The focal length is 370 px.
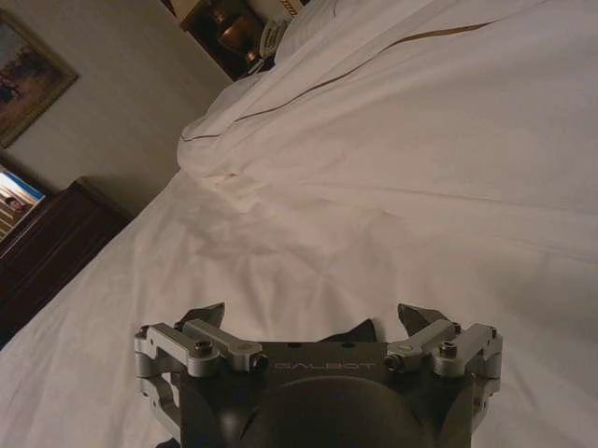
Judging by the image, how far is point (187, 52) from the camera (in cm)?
313.2

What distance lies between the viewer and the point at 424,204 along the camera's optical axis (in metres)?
0.29

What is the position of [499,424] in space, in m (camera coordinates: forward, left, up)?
(0.194, -0.109, -0.106)

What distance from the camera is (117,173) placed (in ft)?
10.08

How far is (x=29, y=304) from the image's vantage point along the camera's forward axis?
2568 millimetres

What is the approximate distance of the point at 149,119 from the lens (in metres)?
3.10

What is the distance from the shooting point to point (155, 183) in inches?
126.92

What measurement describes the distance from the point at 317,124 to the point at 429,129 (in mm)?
166

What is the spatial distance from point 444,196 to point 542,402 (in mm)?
145

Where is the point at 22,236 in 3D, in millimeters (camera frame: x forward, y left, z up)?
(2474, 1859, -69)

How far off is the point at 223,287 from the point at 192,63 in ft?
10.37

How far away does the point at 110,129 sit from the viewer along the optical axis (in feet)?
9.82

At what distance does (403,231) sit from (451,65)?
0.14 metres

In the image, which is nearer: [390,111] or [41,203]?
[390,111]

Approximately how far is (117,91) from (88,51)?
0.34 meters

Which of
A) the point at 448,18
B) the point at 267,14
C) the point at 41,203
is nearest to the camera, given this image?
the point at 448,18

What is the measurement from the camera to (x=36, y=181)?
2826 mm

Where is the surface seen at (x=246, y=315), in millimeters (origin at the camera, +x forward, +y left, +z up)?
(434, 58, -105)

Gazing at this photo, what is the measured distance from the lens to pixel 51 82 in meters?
2.76

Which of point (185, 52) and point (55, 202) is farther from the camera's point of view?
point (185, 52)

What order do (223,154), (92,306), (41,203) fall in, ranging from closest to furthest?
(223,154), (92,306), (41,203)

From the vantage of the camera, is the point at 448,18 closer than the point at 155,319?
Yes

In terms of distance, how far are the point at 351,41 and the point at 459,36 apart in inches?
7.26
